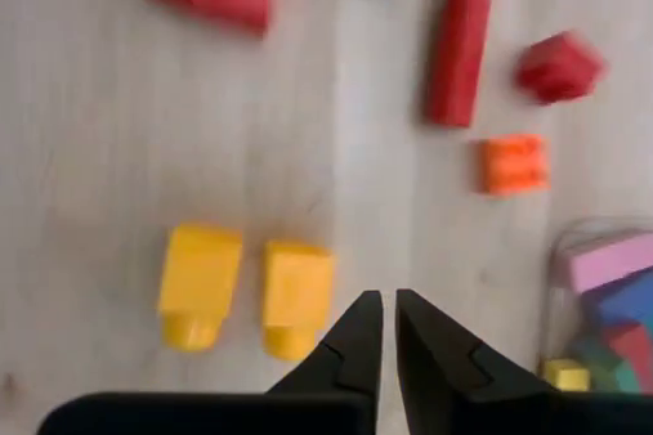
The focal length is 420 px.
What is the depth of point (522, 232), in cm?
26.1
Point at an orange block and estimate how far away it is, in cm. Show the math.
Location: (513, 155)
Opposite edges: (479, 167), (545, 163)
Span in the image = sqrt((545 - 479)**2 + (167 - 163)**2) = 66 px
Real span ~ 3.6 cm
Depth = focal length * real span / span in the image = 420 * 3.6 / 66 = 22.9 cm
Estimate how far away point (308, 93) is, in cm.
21.7
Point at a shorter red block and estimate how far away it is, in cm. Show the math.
Location: (560, 64)
Opposite edges: (530, 47), (587, 94)
Span in the image = sqrt((587 - 530)**2 + (94 - 47)**2) = 74 px
Real span ~ 4.2 cm
Depth = focal length * real span / span in the image = 420 * 4.2 / 74 = 23.8 cm
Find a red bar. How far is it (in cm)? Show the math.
Location: (464, 23)
Opposite edges: (434, 57), (480, 65)
Span in the image = sqrt((480 - 434)**2 + (65 - 57)**2) = 47 px
Real span ~ 2.5 cm
Depth = focal length * real span / span in the image = 420 * 2.5 / 47 = 22.3 cm
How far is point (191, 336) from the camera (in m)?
0.19
